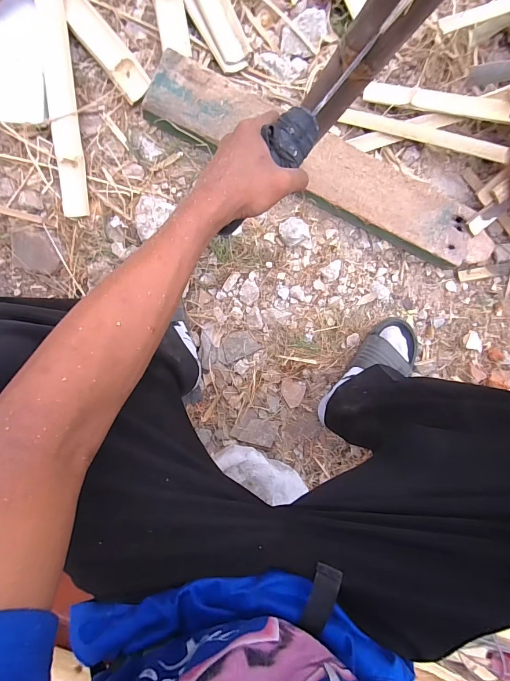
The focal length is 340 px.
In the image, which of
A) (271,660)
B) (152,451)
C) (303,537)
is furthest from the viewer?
(303,537)

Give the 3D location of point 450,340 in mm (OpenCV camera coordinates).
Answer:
(408, -1, 712)

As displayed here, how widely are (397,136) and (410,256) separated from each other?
0.228 meters

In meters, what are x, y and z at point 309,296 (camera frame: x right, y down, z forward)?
(0.111, -0.090, 0.693)

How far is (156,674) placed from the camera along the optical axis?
24.5 cm

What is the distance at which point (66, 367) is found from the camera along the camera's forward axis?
197mm

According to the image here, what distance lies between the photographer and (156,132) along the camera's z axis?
25.55 inches

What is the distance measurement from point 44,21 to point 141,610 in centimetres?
90.3

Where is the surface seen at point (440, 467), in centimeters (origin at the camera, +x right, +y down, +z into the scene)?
(19.6, 13.4, 36.0)

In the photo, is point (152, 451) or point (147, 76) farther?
point (147, 76)

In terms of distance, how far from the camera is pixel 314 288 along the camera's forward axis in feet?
2.263

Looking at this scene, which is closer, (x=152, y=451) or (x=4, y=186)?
(x=152, y=451)

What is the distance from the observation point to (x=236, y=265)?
0.670m

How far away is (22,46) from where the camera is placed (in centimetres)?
61.1

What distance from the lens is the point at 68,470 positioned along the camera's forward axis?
19.2cm

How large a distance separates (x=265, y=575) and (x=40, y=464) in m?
0.268

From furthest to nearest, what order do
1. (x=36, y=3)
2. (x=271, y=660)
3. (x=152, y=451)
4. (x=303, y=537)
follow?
(x=36, y=3) → (x=303, y=537) → (x=152, y=451) → (x=271, y=660)

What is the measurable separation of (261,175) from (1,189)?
63.1cm

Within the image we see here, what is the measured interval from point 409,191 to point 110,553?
714 mm

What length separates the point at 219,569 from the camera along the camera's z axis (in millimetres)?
347

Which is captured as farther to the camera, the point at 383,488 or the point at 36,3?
the point at 36,3

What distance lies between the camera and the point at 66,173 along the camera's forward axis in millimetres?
637

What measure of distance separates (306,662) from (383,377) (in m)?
0.446
